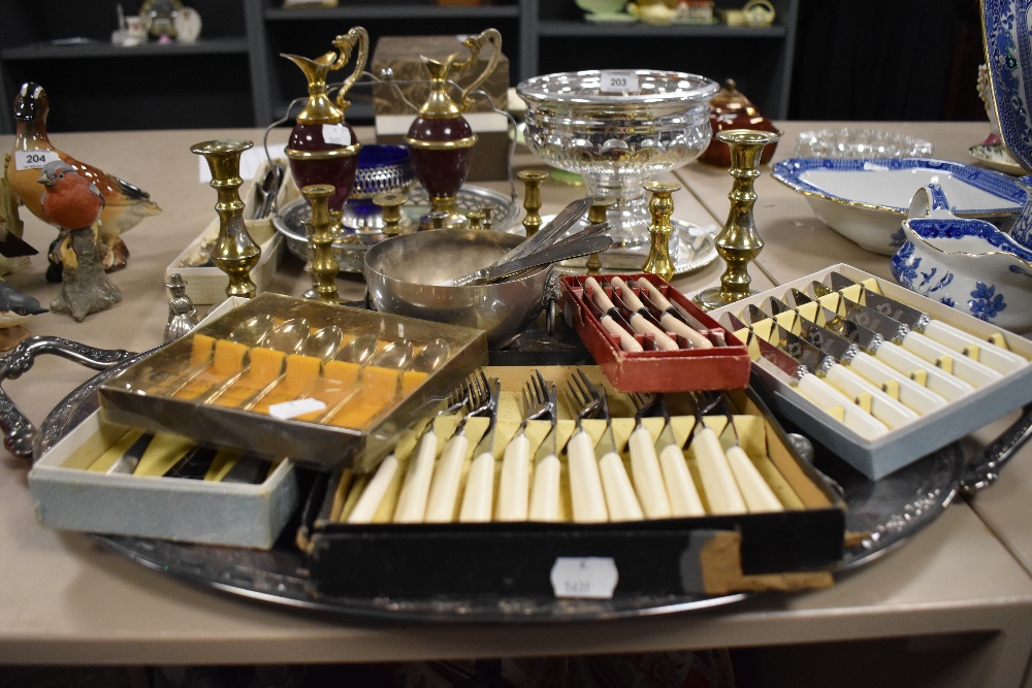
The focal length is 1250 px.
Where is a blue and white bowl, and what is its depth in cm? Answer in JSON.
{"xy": [892, 193], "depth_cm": 121.2}
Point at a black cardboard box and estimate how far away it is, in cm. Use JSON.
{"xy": [575, 543], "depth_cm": 64.6}
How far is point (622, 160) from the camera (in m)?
1.110
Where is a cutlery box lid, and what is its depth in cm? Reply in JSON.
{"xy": [291, 386], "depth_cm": 76.2}
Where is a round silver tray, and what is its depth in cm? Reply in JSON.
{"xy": [367, 239], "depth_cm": 111.2}
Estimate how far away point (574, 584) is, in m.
0.654
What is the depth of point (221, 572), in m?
0.676
